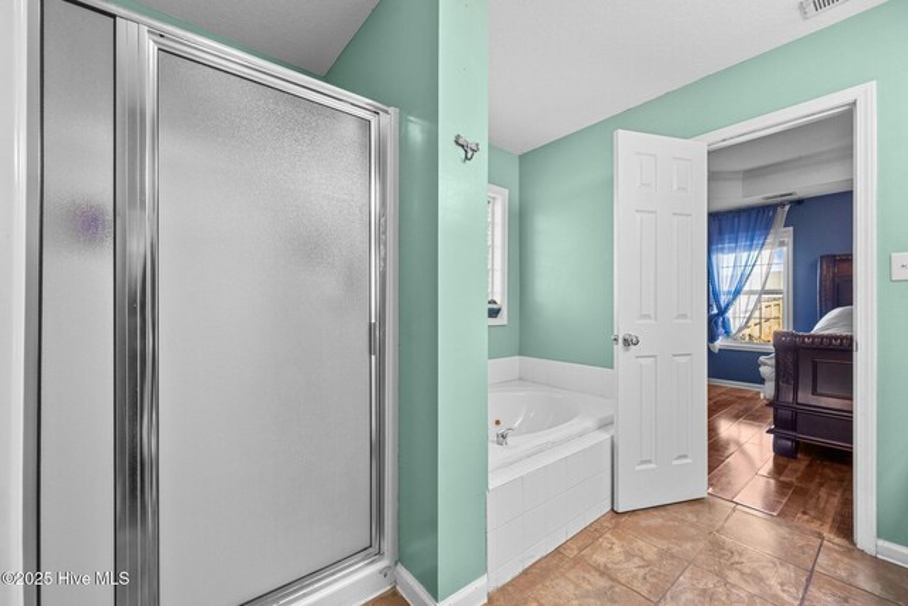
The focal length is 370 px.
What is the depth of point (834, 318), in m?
2.895
